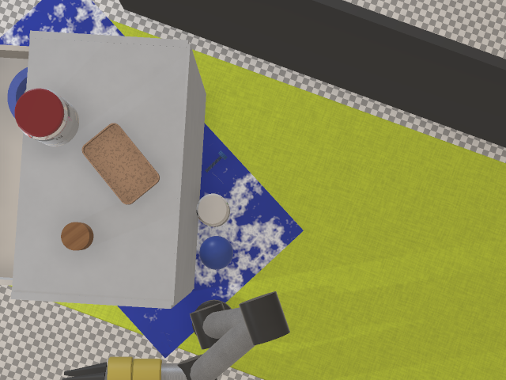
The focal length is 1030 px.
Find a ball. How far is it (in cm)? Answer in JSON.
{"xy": [216, 252], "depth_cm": 199.9}
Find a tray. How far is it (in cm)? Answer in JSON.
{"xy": [120, 164], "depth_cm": 153.8}
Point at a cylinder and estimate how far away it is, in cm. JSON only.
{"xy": [77, 236], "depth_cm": 149.6}
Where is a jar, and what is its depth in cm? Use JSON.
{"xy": [47, 117], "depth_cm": 141.8}
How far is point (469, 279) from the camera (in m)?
2.065
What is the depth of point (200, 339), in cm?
192.4
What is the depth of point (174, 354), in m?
2.772
